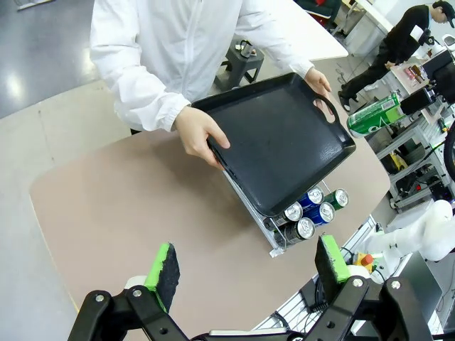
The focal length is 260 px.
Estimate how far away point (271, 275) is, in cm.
63.6
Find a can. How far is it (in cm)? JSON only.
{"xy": [374, 113], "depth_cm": 43.7}
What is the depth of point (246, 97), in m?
0.612
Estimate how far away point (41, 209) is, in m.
0.505
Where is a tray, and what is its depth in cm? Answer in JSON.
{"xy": [284, 142], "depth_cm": 59.3}
